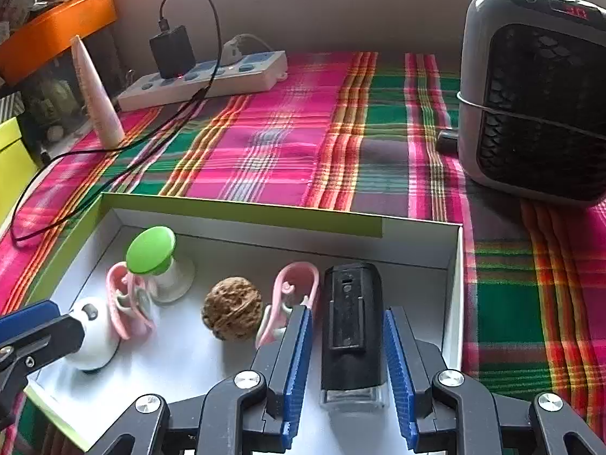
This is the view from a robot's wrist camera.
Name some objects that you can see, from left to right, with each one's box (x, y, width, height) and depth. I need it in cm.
1. white plastic object: [71, 36, 53, 113]; 30.0 cm
2. pink plastic clip: [106, 262, 48, 78]; 16.5 cm
3. white power strip: [117, 51, 170, 60]; 33.4 cm
4. black plastic device: [149, 25, 46, 54]; 35.3 cm
5. white plastic object: [221, 38, 22, 28]; 36.1 cm
6. pink plastic clip: [255, 262, 64, 86]; 15.6 cm
7. black plastic device: [321, 263, 64, 128]; 12.4 cm
8. black plastic device: [435, 129, 23, 28]; 24.1 cm

